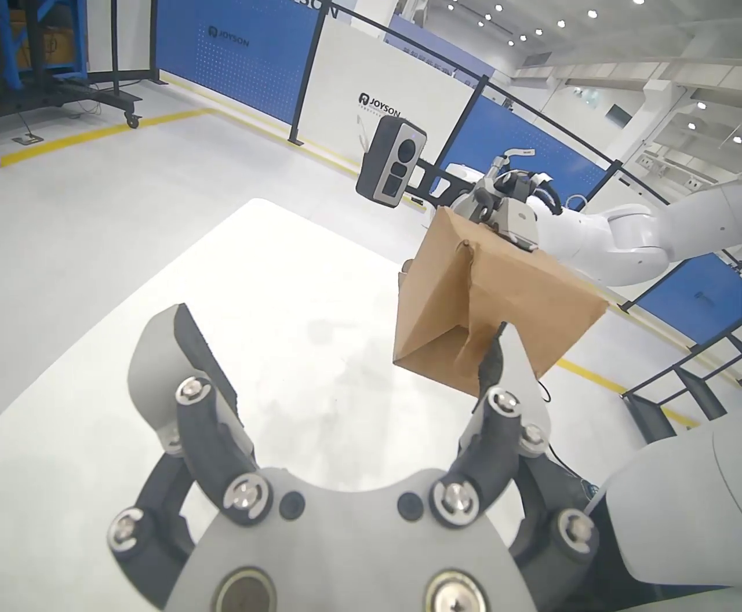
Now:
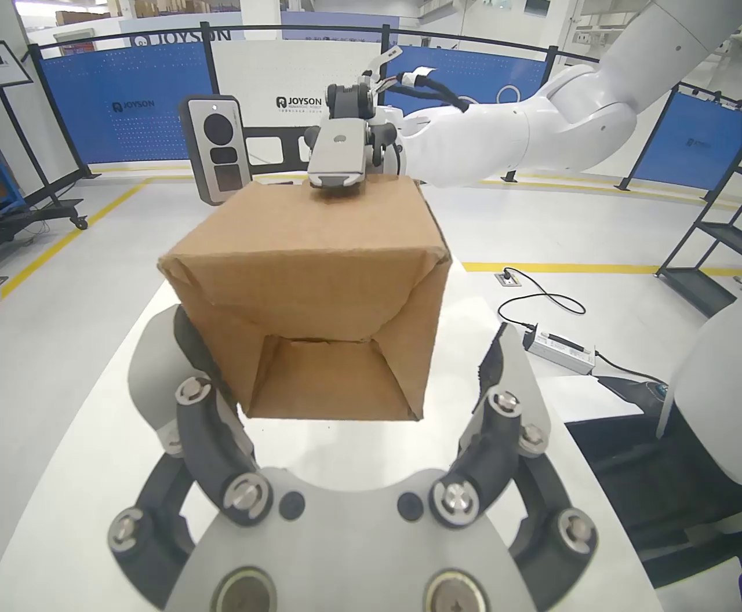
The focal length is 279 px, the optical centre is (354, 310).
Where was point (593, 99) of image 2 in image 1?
[641, 236]
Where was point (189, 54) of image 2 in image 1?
[302, 17]
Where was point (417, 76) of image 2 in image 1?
[543, 181]
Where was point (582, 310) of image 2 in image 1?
[548, 399]
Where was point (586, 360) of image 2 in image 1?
hidden
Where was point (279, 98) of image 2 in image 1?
[363, 95]
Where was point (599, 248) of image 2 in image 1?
[582, 352]
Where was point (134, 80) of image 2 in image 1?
[240, 15]
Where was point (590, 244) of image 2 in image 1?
[576, 345]
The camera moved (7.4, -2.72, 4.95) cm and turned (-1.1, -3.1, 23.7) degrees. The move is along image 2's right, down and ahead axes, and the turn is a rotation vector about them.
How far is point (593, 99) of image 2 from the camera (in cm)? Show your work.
In image 1: (641, 236)
Lens distortion: too large to triangulate
Depth by eye: about 29.4 cm
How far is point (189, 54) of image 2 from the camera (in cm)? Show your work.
In image 1: (302, 17)
Lens distortion: too large to triangulate
Depth by eye: about 211.6 cm
